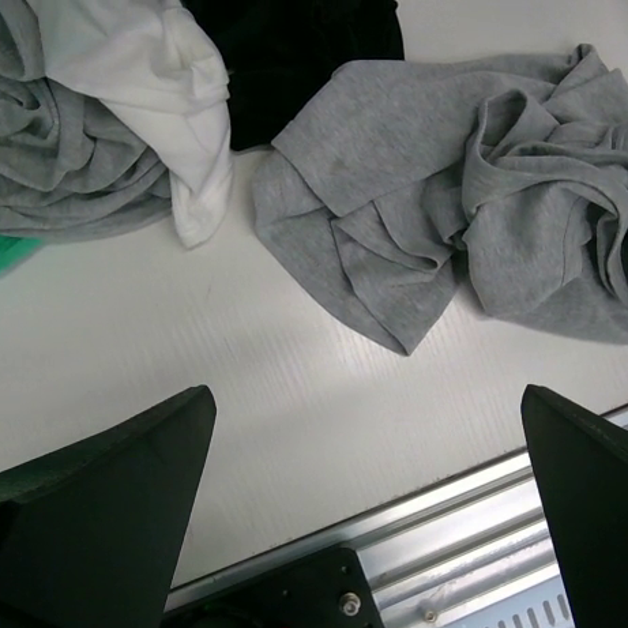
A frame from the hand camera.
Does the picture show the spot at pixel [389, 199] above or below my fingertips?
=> above
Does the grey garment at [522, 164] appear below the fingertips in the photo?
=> no
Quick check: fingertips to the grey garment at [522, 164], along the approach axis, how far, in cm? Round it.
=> 18cm
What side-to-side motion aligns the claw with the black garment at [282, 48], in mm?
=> 54mm to the left
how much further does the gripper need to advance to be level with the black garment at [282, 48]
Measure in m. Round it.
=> 0.26m
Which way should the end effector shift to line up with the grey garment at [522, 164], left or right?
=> right
